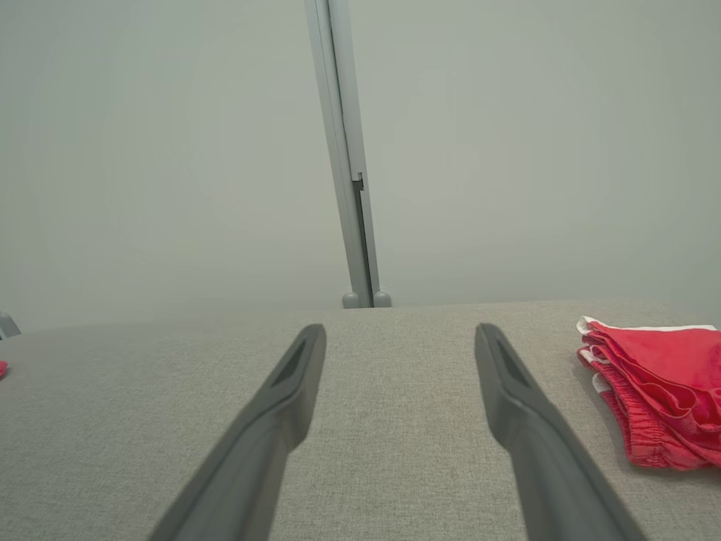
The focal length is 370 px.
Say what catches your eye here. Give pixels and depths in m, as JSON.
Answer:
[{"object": "folded red garment", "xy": [701, 398], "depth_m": 0.218}, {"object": "grey bench", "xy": [137, 421], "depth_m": 0.349}]

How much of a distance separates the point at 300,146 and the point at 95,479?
2.055 feet

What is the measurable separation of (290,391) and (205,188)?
2.734 feet

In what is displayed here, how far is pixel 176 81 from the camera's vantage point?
0.750 meters

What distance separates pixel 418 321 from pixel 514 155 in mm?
420

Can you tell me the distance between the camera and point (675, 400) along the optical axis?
0.730 feet

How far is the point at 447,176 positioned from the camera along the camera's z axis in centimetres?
72.8

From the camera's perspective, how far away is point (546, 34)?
24.09 inches

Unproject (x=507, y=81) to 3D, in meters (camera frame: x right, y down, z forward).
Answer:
(0.256, -0.329, 0.649)

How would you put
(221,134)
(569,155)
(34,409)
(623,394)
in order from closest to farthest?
(623,394) < (34,409) < (569,155) < (221,134)

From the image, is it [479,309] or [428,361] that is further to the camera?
[479,309]

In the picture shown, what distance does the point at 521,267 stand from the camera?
0.775 m

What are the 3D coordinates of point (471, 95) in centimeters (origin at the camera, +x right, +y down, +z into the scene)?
(19.7, -31.0, 66.7)

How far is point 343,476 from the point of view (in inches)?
10.29

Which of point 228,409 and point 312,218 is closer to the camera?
point 228,409

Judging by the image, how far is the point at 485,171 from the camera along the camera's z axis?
28.01 inches

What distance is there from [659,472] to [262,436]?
0.980 ft

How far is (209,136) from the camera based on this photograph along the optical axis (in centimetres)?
78.1
